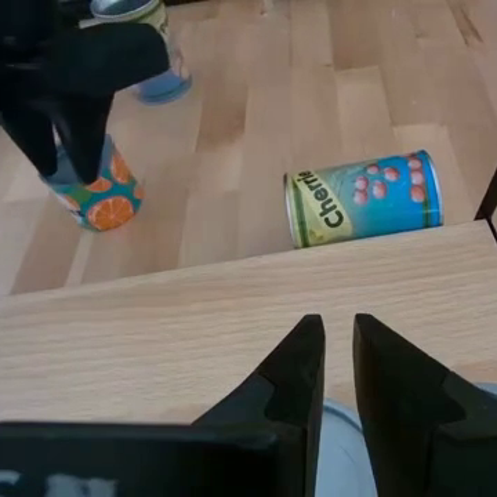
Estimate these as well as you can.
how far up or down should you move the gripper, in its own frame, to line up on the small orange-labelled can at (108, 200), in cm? 3.0 down
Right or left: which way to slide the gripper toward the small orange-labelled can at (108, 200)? left
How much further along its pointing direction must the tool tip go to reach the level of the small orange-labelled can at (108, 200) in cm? 26.5
